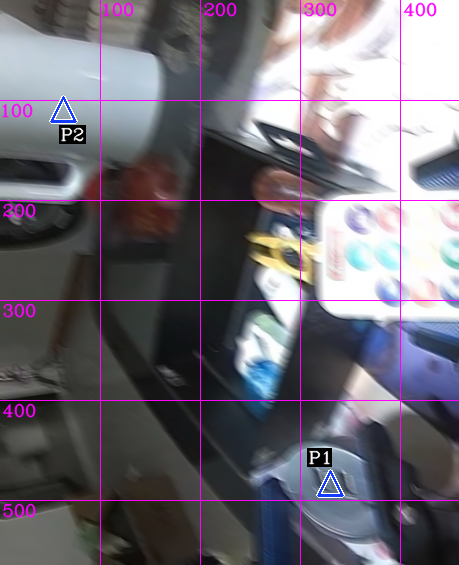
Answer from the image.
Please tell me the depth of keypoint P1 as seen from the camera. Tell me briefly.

The depth at keypoint P1 is 15 cm.

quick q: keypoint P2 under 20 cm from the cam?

no

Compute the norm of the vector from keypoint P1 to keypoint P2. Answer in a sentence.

The distance of keypoint P1 from keypoint P2 is about 41 cm.

